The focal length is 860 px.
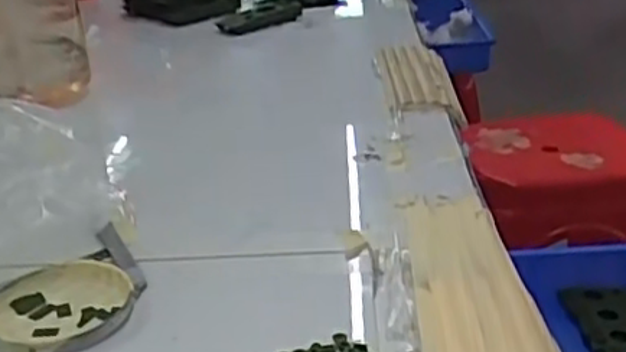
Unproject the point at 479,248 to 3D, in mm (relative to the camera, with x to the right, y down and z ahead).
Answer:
(95, 41, 495)

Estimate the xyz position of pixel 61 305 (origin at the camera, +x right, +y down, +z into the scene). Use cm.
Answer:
(-14.0, 7.2, 47.3)

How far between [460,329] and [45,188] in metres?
0.298

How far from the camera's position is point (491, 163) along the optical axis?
1.425 meters

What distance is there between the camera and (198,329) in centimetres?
52.5

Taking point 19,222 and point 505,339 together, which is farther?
point 19,222

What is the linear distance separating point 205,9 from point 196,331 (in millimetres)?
696

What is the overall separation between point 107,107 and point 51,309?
57.7 cm

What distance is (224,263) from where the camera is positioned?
51.0 cm

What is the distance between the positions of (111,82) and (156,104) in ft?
0.196

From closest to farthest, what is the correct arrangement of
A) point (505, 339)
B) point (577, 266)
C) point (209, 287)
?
point (505, 339) < point (209, 287) < point (577, 266)

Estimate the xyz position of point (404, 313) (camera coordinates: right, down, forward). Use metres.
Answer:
(0.047, 0.071, 0.446)

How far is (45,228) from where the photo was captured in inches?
21.39

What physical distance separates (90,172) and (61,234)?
0.190 feet

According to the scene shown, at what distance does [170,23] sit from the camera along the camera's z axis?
113.3 cm

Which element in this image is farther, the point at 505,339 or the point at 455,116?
the point at 455,116

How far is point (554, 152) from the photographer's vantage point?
1427 mm

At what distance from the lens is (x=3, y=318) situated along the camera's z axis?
463 millimetres

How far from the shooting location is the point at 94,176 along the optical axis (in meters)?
0.585

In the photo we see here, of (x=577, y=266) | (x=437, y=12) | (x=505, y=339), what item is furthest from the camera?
(x=437, y=12)

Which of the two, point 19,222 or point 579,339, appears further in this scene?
point 579,339

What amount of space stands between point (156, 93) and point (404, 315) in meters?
0.660

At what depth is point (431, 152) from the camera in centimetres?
65.5
